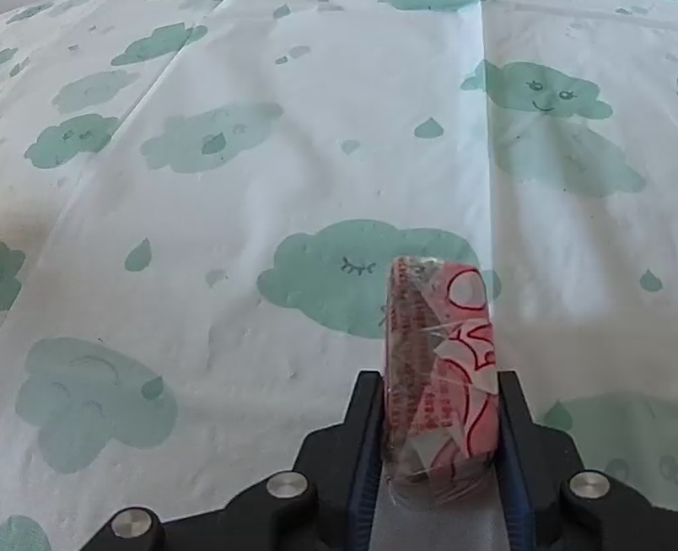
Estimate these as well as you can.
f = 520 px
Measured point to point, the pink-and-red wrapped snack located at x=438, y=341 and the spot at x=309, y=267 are 6.9 cm apart.
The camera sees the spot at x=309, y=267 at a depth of 16.5 cm.
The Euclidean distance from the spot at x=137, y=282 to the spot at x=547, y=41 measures 22.3 cm.
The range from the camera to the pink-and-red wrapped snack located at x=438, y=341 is 10.4 cm.
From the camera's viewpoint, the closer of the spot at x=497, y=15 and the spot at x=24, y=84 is the spot at x=497, y=15.
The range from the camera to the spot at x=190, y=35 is 29.9 cm.
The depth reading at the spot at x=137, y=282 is 17.4 cm.
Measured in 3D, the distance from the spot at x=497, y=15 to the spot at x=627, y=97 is 10.0 cm.
